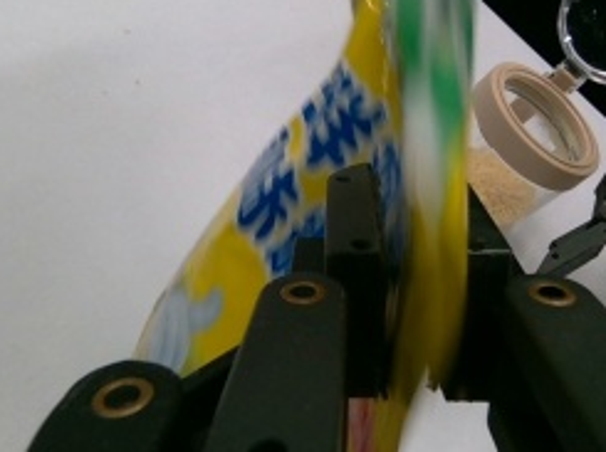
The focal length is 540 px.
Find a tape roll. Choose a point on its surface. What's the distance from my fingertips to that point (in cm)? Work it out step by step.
Where the fingertips would meet: at (386, 212), depth ≈ 11.2 cm
Tape roll: at (552, 169), depth ≈ 27.5 cm
Ahead = object depth − fingertip depth = 27.5 − 11.2 = 16.3 cm
Right of the fingertips ≈ 10.0 cm
Down from the fingertips ≈ -1.9 cm
Straight-line distance = √(ahead² + right² + down²) = √(16.3² + 10.0² + (-1.9)²) = 19.2 cm
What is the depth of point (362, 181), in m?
0.112
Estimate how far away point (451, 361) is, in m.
0.084
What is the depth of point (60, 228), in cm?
22.7
